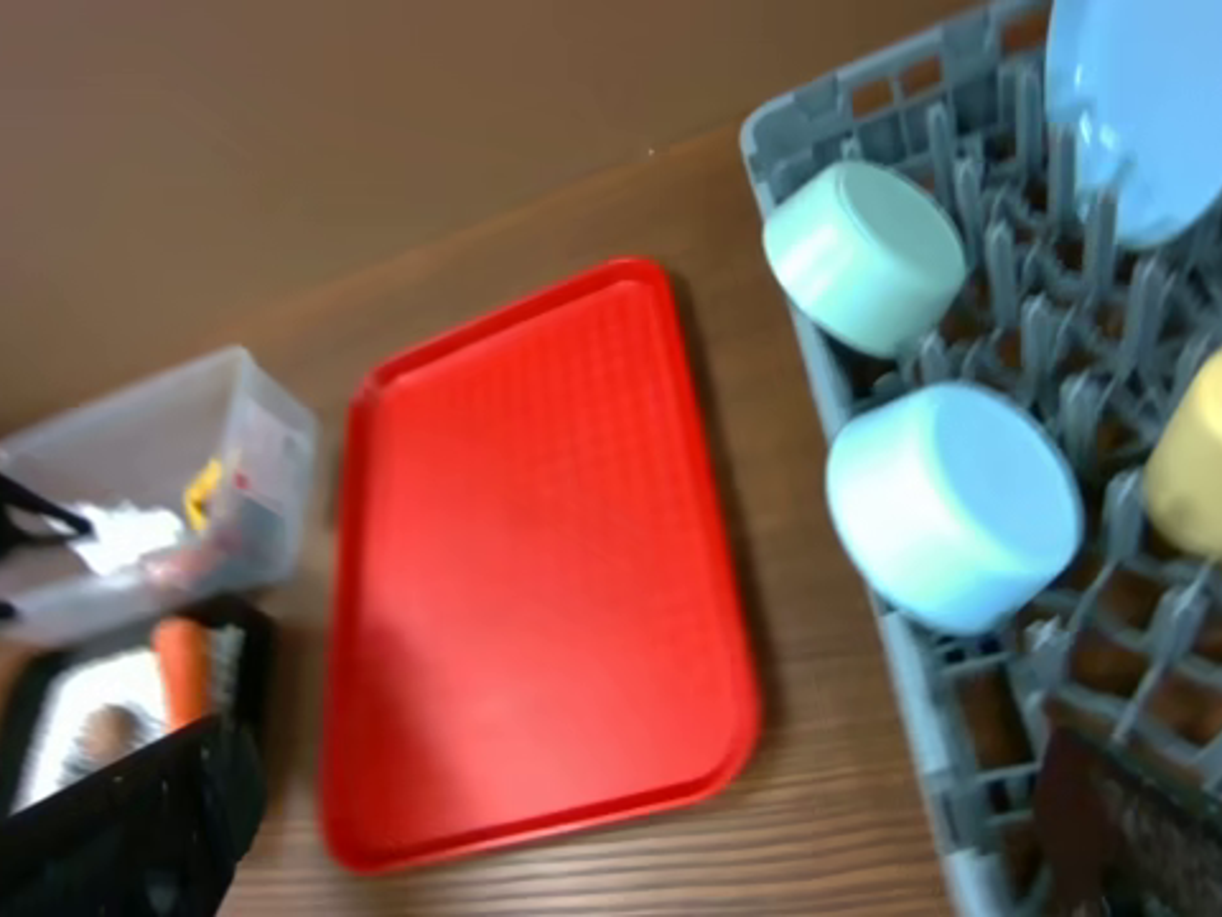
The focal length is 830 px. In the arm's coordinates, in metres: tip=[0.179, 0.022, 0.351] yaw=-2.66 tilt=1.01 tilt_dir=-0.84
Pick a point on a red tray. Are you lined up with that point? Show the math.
Red tray: pixel (543, 683)
Where the gripper would land if lowered vertically: (922, 896)
Gap right in the image: about -0.212 m
Gap up in the image: about 0.122 m
Image right, in the arm's axes = (cos(yaw), sin(yaw)) = (cos(-2.66), sin(-2.66)) = (-0.886, -0.463)
Image up, in the arm's axes = (-sin(yaw), cos(yaw)) = (0.463, -0.886)
Move = gap right * image right + gap up * image up = -0.212 * (-0.886, -0.463) + 0.122 * (0.463, -0.886) = (0.244, -0.010) m
Goal = tip + move = (0.179, 0.022) + (0.244, -0.010) = (0.423, 0.012) m
Distance to move = sqrt(0.244^2 + (-0.010)^2) = 0.244 m
Lined up (within 0.02 m)? 0.244 >= 0.02, so no
